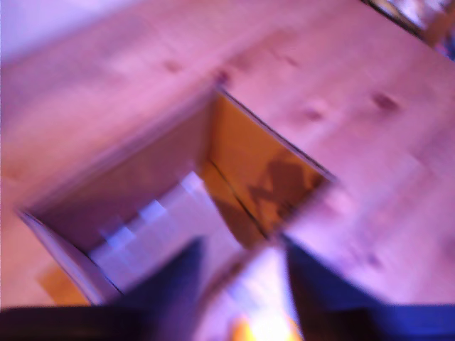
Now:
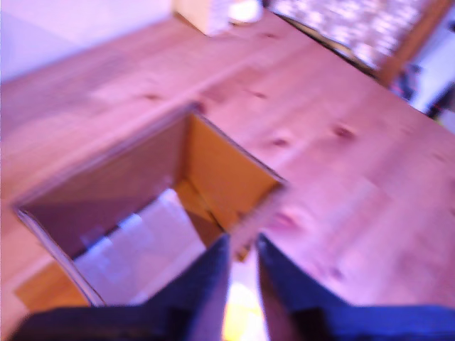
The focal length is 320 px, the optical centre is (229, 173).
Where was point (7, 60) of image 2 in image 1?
[16, 30]
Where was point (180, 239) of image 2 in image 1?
[206, 225]
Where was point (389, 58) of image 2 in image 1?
[438, 14]
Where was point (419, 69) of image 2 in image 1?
out of view
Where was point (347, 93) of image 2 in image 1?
[389, 56]
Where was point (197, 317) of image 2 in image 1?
on the gripper
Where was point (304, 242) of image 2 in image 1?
[340, 228]
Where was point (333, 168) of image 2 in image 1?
[372, 143]
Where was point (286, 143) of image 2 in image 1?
[320, 117]
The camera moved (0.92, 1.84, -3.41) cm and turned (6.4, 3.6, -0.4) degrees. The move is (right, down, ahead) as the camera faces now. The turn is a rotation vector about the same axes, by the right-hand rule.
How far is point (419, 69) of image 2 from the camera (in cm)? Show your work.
Match in image 1: out of view, so can't triangulate
Depth by eye ≈ 98.1 cm
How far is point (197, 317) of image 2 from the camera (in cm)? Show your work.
Match in image 1: it moves with the camera, so can't triangulate
Depth by eye ≈ 7.2 cm
